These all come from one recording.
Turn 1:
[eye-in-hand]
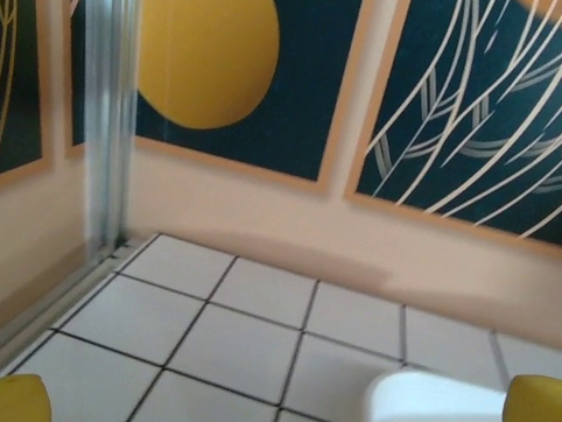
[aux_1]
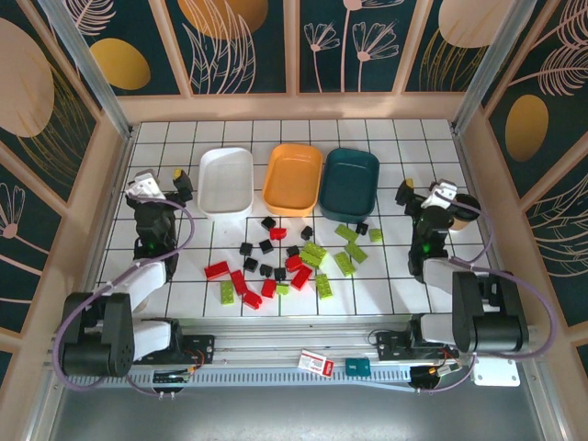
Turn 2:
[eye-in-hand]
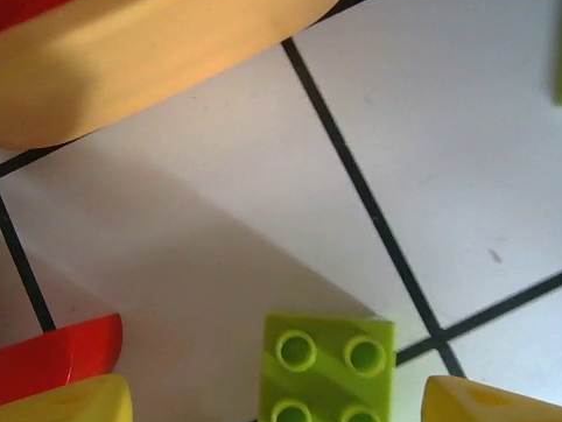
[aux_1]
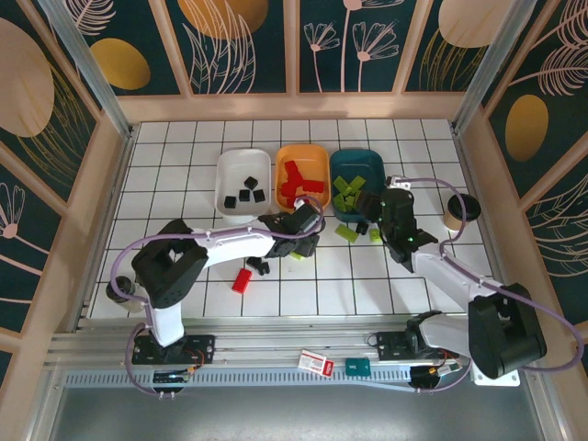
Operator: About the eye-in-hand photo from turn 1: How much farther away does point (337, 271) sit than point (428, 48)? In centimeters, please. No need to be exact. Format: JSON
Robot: {"result_cm": 10}
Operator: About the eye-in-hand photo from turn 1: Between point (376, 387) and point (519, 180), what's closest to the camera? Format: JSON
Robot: {"result": "point (376, 387)"}
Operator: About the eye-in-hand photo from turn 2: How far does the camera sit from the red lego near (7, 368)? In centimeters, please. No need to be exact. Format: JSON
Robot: {"result_cm": 10}
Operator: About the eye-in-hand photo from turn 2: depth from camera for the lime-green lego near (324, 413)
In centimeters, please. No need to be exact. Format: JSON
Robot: {"result_cm": 11}
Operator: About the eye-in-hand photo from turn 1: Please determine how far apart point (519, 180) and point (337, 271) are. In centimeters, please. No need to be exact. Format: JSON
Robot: {"result_cm": 21}
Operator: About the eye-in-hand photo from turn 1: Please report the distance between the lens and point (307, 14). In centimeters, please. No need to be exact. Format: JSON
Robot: {"result_cm": 45}
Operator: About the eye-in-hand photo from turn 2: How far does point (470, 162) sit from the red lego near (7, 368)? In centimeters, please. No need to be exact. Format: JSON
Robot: {"result_cm": 13}
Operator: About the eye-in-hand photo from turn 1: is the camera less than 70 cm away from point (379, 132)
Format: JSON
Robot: {"result": true}
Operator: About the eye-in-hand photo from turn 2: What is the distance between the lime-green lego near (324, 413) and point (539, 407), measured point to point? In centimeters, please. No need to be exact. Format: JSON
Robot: {"result_cm": 5}
